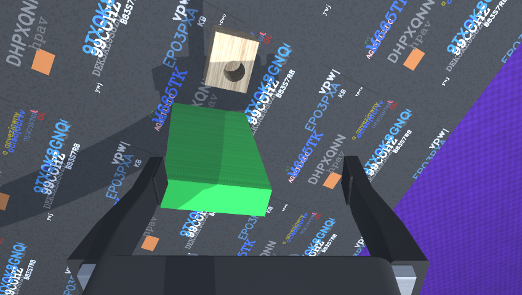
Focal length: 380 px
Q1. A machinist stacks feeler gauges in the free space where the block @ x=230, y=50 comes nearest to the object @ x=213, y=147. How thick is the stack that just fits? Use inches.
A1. 1.8 inches

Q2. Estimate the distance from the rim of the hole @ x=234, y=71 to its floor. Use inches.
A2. 1.9 inches

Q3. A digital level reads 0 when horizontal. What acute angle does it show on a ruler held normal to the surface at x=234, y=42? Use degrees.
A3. 90 deg

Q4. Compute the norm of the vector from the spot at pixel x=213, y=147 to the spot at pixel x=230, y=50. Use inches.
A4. 4.8 inches

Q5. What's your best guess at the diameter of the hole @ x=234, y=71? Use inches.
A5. 1.1 inches

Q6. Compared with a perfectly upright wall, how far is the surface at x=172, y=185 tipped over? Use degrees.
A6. 90 deg

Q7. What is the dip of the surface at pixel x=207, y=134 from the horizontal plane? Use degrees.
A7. 90 deg

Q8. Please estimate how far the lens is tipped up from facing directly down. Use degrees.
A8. 28 deg

